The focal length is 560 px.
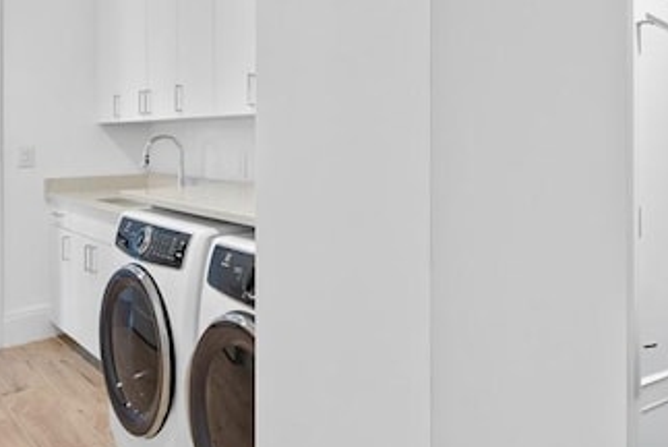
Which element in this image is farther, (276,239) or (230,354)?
(230,354)

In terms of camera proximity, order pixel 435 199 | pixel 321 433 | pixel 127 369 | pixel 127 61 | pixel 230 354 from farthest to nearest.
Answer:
pixel 127 61
pixel 127 369
pixel 230 354
pixel 321 433
pixel 435 199

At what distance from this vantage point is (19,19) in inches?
140

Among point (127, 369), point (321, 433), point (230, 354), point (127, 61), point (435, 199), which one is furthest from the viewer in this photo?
point (127, 61)

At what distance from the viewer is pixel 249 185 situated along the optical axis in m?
3.07

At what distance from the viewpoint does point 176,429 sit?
6.23 feet

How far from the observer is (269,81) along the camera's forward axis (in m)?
0.56

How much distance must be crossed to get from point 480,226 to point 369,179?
0.09 metres

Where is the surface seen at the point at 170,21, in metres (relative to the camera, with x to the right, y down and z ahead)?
(-0.85, -1.10, 3.06)

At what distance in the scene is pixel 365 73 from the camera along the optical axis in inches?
16.1

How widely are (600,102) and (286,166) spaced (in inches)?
11.3

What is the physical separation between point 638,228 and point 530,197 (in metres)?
1.52

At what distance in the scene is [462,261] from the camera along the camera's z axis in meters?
0.39

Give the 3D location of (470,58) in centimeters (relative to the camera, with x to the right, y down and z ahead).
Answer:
(10, -12, 37)

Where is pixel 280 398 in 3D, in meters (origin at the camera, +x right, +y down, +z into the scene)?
(-0.05, 0.16, 0.58)

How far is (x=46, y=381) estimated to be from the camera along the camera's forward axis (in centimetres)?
322

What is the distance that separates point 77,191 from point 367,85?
12.3 feet

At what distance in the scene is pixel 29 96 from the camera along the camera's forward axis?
3.66m

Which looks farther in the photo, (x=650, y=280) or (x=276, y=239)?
(x=650, y=280)

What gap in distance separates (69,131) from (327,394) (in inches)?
150

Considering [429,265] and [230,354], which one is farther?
[230,354]

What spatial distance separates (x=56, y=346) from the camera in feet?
12.2

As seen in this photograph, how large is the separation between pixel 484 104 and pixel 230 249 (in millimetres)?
1359
